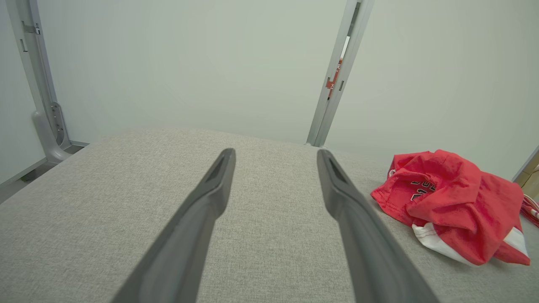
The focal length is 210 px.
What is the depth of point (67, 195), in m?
0.253
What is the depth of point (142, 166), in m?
0.323
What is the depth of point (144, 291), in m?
0.049
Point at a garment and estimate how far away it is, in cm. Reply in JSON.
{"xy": [457, 203], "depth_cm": 24.9}
